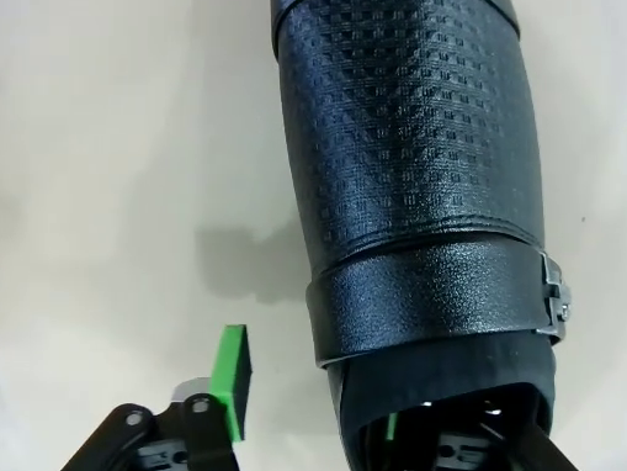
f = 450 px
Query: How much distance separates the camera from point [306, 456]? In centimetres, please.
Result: It's roughly 23.7 centimetres from the lens.
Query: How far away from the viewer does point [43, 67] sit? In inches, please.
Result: Estimated at 6.2 inches.
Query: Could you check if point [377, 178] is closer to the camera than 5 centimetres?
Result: no
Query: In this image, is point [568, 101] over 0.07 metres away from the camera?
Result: yes
